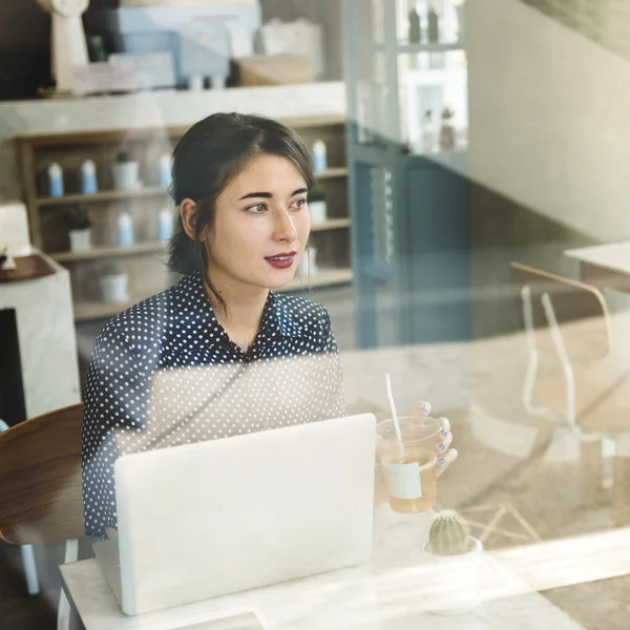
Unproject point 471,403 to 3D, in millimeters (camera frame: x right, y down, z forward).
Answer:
(455, 257, 2807)

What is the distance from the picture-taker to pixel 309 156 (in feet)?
5.77

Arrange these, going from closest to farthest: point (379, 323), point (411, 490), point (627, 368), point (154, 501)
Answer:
1. point (154, 501)
2. point (411, 490)
3. point (379, 323)
4. point (627, 368)

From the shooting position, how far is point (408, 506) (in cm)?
142

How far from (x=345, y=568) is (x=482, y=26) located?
1.82 meters

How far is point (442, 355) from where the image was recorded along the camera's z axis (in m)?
2.82

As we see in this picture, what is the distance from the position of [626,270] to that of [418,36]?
92 centimetres

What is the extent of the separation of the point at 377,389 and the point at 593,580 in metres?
0.91

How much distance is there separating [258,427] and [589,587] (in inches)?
48.0

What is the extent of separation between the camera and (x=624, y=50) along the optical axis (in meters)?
2.79

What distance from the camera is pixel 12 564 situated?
5.99 ft

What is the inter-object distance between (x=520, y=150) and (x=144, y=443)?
5.63 ft

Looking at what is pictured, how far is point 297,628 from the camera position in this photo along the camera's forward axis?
1.14 meters

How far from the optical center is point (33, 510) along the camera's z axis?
5.17ft

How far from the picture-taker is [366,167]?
2400mm

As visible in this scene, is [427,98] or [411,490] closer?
[411,490]

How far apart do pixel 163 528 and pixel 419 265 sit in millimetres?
1772

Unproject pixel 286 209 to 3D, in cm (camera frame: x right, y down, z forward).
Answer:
(-5, -17, 158)

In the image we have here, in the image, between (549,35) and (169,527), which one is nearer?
(169,527)

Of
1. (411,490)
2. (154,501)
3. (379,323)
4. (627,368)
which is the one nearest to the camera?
(154,501)

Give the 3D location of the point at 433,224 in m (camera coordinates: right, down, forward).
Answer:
(0.34, -0.27, 2.83)

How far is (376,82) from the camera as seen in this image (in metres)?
2.42

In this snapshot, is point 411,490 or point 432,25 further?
point 432,25
